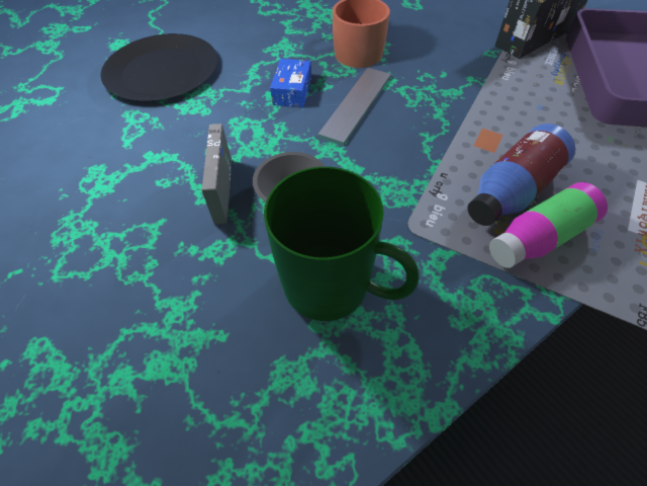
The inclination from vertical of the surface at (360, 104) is 90°.
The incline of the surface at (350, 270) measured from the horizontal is 89°.
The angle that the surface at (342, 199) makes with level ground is 89°.
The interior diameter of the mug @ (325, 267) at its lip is 8.5 centimeters.
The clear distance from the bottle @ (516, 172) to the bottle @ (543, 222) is 0.4 centimeters.
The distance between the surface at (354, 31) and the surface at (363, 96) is 8.6 centimeters.
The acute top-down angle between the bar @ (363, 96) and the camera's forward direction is 28°.
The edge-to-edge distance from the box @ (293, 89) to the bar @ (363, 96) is 4.3 centimeters.
